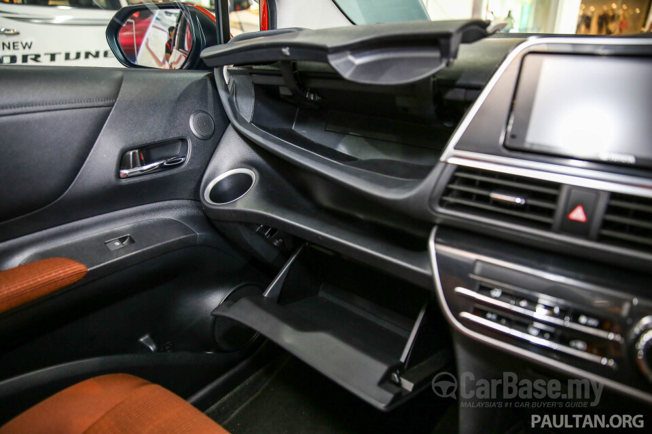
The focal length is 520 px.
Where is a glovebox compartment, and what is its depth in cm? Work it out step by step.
Position in the image: (351, 325)
Endpoints: (221, 305), (447, 364)
Size in the image = √((447 − 221)² + (364 − 305)²) = 234 px
Real size ≈ 33.8 cm
Distance = focal length × real size / size in the image = 520 × 33.8 / 234 = 75.1 cm
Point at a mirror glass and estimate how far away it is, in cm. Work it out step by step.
Position in the image: (157, 38)
Endpoints: (118, 35), (191, 40)
Size in the image = √((191 − 118)² + (40 − 35)²) = 73 px
Real size ≈ 15.9 cm
Distance = focal length × real size / size in the image = 520 × 15.9 / 73 = 113.3 cm
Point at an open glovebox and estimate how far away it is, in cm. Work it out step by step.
Position in the image: (346, 97)
Endpoints: (218, 89), (464, 105)
Size in the image = √((464 − 218)² + (105 − 89)²) = 247 px
Real size ≈ 32.7 cm
Distance = focal length × real size / size in the image = 520 × 32.7 / 247 = 68.8 cm
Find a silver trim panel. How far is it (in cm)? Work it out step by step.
Position in the image: (539, 316)
Endpoints: (455, 290), (623, 340)
Size in the image = √((623 − 455)² + (340 − 290)²) = 175 px
Real size ≈ 17.5 cm
Distance = focal length × real size / size in the image = 520 × 17.5 / 175 = 52.0 cm
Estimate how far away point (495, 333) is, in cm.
55.0
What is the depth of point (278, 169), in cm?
80.2
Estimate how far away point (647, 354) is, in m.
0.478
